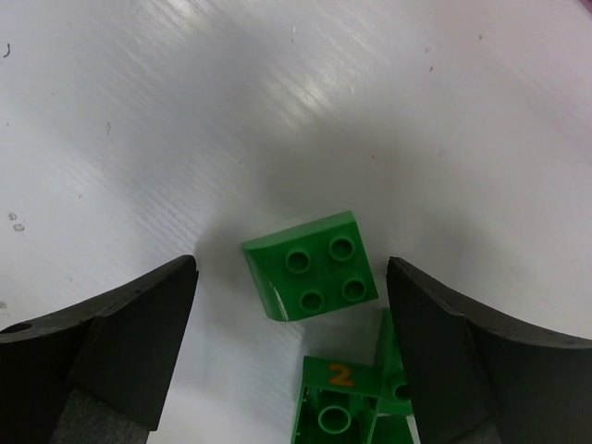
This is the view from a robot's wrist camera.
Q1. How much distance separates the camera from the surface at (x=454, y=400), in centimetres?
A1. Somewhere near 8.4 cm.

Q2. Looking at this photo, what's the depth of the surface at (x=18, y=133), in centimetres?
A2. Roughly 14.5 cm.

Q3. How far is the surface at (x=502, y=273) from me, looking through this camera, in centimetres?
A3. About 14.9 cm from the camera.

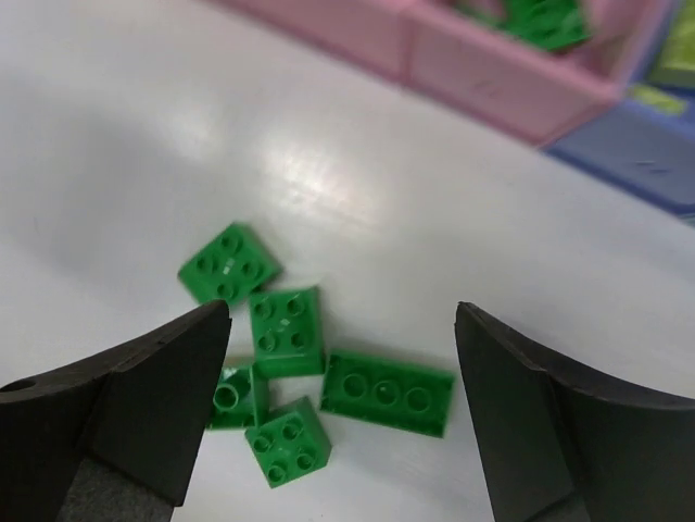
Q4. How much distance separates the camera from the surface at (x=39, y=444), in centimetres?
A4. Somewhere near 6.2 cm.

Q5. Looking at this photo, what's the depth of the surface at (x=590, y=187), in centimetres?
A5. Roughly 20.8 cm.

Q6. How far is the surface at (x=222, y=199) from me, looking through this camera, in centimetres?
A6. About 22.4 cm from the camera.

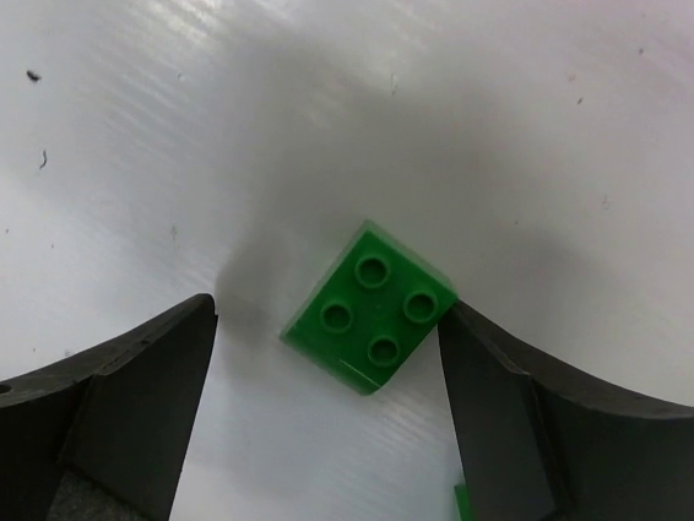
Q7. How much distance separates the camera from the surface at (x=129, y=39), in centimetres?
A7. Somewhere near 13.6 cm.

Q8. Looking at this photo, what's the depth of the surface at (x=119, y=139), in centimetres?
A8. Roughly 14.4 cm.

Q9. How far is the surface at (x=502, y=74) from me, looking through this camera, in centimetres?
A9. About 13.3 cm from the camera.

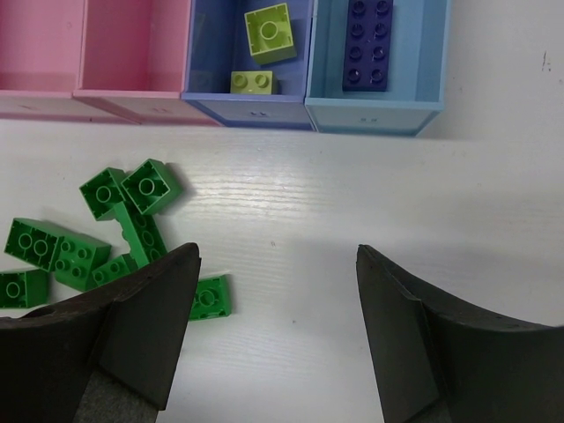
Q10. How much distance separates the camera from the surface at (x=109, y=75), in centimetres?
A10. Somewhere near 24.4 cm.

Q11. Looking at this photo, what's the depth of the surface at (x=437, y=135), in centimetres?
A11. Roughly 24.9 cm.

Q12. How far is the surface at (x=194, y=88) from me, looking through this camera, in centimetres?
A12. About 21.5 cm from the camera.

